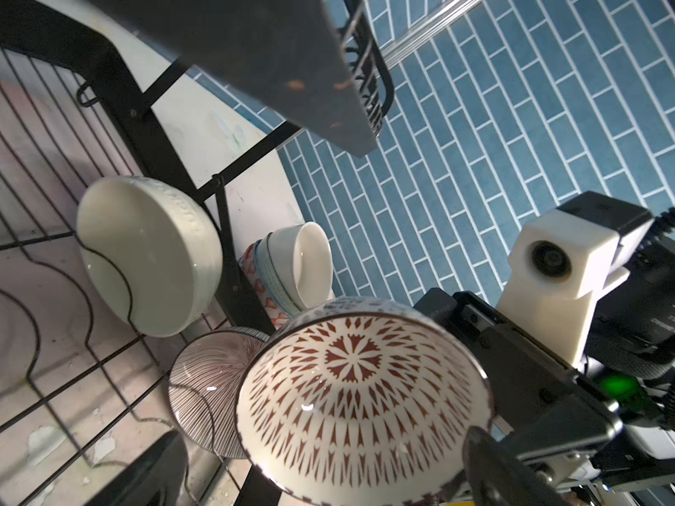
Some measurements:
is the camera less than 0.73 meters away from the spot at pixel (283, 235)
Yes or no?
yes
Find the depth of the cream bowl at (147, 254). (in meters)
about 0.23 meters
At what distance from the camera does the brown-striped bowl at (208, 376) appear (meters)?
about 0.25 meters
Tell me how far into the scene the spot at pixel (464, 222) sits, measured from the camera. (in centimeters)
about 73 centimeters
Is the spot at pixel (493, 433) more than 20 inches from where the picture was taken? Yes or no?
no
